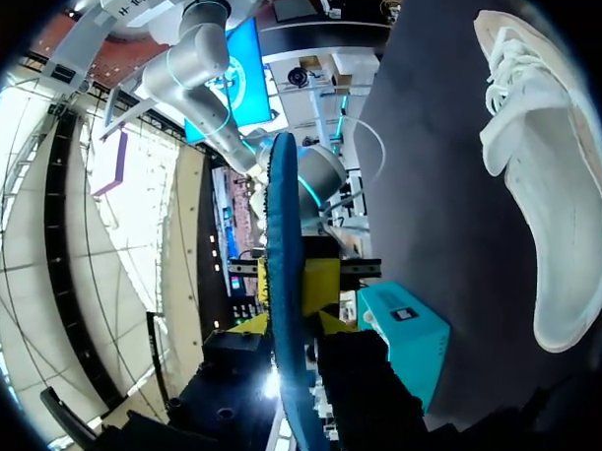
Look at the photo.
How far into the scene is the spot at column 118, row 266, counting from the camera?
Around 3.208m.
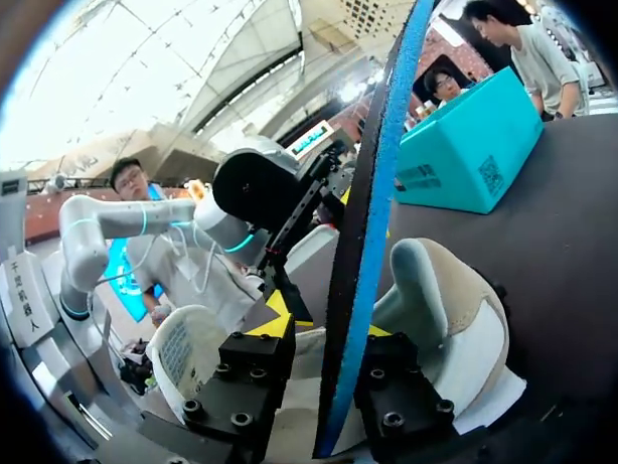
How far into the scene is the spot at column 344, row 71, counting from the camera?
Around 5.386m.
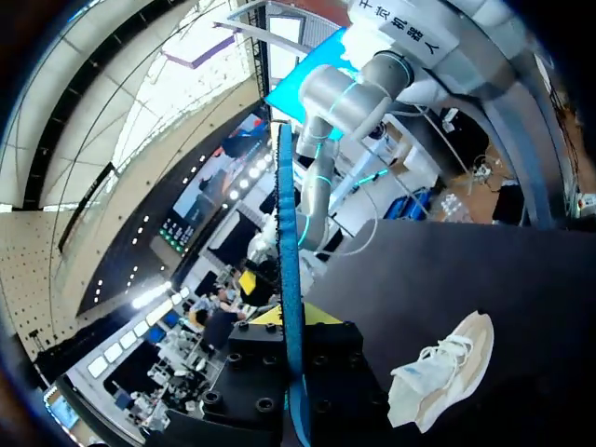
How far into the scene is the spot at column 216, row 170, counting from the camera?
Around 6.063m.
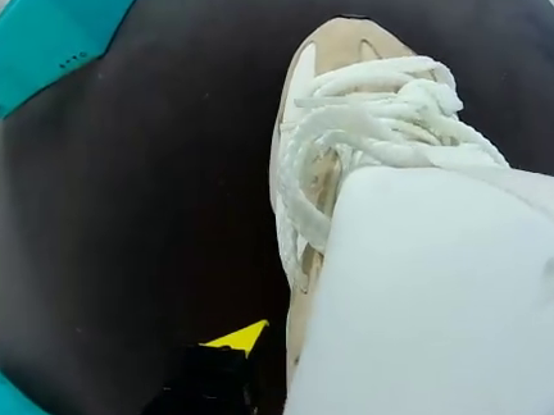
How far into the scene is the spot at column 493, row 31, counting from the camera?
Around 0.167m.
